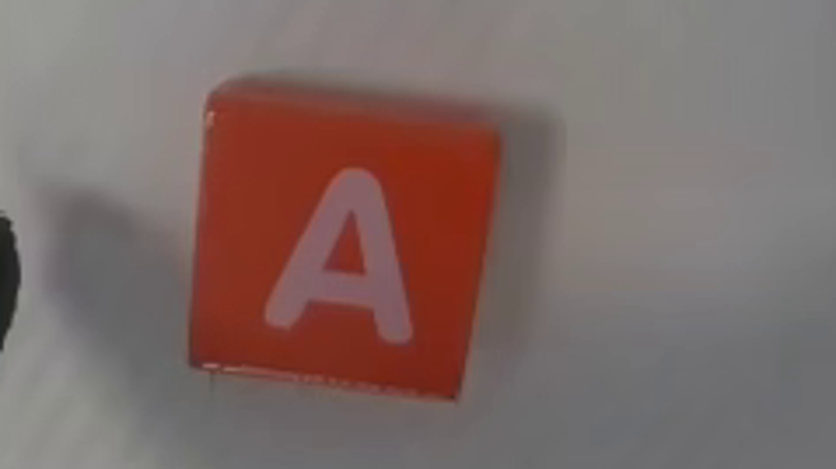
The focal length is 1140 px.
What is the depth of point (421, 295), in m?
0.117
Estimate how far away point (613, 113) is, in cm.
12.6
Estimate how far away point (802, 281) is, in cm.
13.1
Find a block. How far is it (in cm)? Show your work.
Location: (348, 180)
Edge pixels: (200, 220), (484, 256)
Size in pixels = √((484 - 200)² + (256 - 220)²) = 286 px
True size ≈ 2.9 cm
Depth = focal length × true size / size in pixels = 1140 × 2.9 / 286 = 11.6 cm
